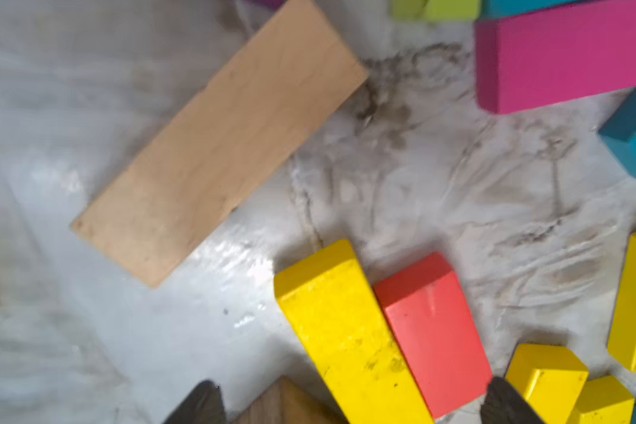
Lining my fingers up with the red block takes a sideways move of 3 cm right.
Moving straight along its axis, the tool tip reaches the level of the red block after 5 cm.
